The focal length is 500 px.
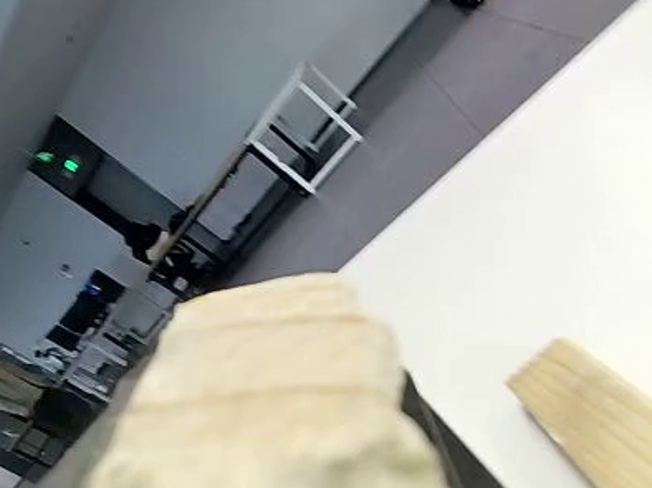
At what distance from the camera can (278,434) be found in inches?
2.49

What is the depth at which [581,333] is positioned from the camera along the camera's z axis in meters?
0.303

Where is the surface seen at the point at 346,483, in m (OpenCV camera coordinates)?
(0.002, 0.027, 0.055)

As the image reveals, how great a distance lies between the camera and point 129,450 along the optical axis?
64 millimetres

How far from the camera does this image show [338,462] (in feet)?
0.188

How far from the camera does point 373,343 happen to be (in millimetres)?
79

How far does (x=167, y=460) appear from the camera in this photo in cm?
6.2

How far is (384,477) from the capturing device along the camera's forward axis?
0.185ft

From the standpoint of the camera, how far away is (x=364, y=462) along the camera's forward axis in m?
0.058

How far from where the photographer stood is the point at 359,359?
76mm
